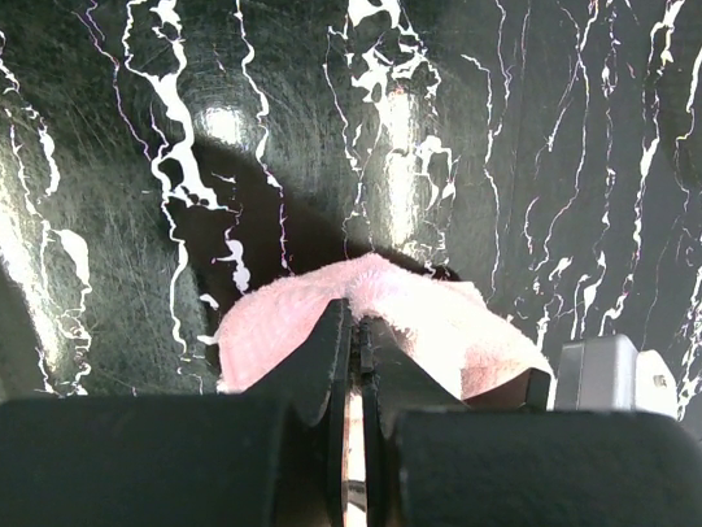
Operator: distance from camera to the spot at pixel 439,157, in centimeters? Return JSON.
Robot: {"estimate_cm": 28.2}
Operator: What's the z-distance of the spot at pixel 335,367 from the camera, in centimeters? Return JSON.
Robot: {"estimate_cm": 9.3}
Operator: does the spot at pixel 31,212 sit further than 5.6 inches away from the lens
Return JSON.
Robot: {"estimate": true}
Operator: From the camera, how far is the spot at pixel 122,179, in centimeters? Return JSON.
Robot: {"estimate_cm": 21.9}
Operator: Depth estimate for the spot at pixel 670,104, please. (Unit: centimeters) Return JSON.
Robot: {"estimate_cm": 34.7}
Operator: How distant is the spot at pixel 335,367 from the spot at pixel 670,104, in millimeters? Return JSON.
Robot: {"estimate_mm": 367}
